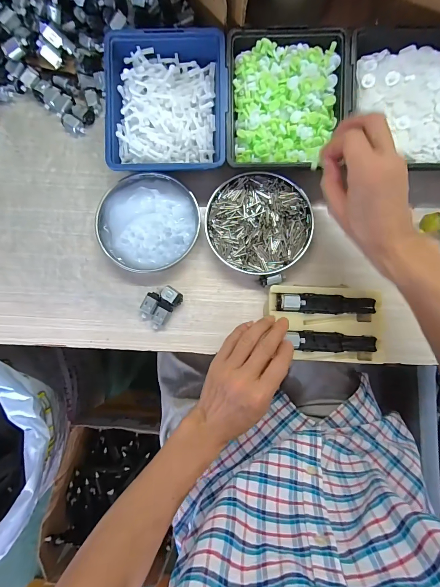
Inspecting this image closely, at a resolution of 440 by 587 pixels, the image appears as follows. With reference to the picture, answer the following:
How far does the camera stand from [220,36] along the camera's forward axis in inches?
14.05

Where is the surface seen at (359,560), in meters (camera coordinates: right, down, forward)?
(0.122, 0.233, 0.260)

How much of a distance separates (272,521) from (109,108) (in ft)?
1.657

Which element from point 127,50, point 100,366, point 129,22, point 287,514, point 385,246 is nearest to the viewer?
point 385,246

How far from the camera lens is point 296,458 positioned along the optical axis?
0.366 metres

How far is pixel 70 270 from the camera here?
0.401 metres

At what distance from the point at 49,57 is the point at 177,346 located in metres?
0.425

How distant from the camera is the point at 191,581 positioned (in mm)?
235

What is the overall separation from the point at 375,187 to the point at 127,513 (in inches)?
15.63

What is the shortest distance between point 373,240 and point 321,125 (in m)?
0.177

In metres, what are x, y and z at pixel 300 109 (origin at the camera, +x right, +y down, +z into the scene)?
(0.102, -0.231, 0.374)

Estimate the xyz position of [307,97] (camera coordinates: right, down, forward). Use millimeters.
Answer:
(108, -240, 364)

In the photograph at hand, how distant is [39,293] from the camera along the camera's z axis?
396 mm

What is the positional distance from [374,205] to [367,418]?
1.055 feet

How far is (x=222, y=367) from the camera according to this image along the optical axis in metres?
0.327

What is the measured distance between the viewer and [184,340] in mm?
387

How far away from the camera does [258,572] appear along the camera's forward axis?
255 mm

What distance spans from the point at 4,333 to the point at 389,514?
0.475 metres

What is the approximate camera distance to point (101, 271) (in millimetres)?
398

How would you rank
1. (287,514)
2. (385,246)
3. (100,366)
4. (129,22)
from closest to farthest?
1. (385,246)
2. (287,514)
3. (129,22)
4. (100,366)

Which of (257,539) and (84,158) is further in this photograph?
(84,158)

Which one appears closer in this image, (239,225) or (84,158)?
(239,225)

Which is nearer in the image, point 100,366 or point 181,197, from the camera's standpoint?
point 181,197
